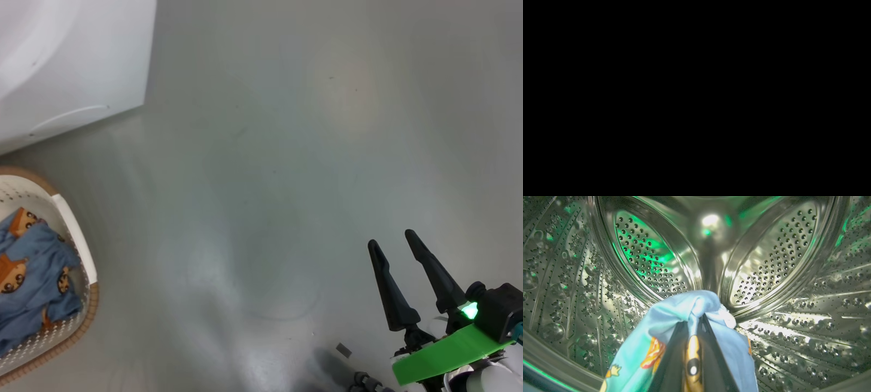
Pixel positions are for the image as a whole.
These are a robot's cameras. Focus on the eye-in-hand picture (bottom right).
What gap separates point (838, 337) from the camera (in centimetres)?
18.2

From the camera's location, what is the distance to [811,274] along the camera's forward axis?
256 millimetres

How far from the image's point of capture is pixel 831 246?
228mm

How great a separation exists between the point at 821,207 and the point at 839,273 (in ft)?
0.41

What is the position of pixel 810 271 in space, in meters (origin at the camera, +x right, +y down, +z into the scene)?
(0.227, -0.040, 0.256)

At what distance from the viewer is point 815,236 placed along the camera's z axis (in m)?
0.24

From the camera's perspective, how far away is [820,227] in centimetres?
23.7

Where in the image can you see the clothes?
(669, 312)

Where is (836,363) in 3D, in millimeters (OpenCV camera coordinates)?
(191, 98, 169)

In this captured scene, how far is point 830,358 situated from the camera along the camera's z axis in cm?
17.5

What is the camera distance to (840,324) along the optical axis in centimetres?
18.7

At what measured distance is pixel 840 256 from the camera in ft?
0.71
